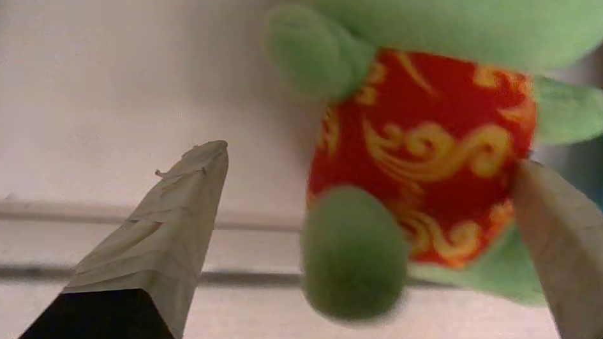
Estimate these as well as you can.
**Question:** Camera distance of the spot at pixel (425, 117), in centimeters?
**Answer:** It's 12.3 centimeters away.

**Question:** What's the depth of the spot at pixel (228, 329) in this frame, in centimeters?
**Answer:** 20.3 centimeters.

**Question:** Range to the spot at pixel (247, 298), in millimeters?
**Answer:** I'd say 204 millimeters.

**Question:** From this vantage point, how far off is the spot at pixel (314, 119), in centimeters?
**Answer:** 19.5 centimeters from the camera.

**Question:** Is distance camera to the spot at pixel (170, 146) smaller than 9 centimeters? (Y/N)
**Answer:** N.

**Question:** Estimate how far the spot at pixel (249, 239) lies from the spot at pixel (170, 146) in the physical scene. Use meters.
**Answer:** 0.057 meters

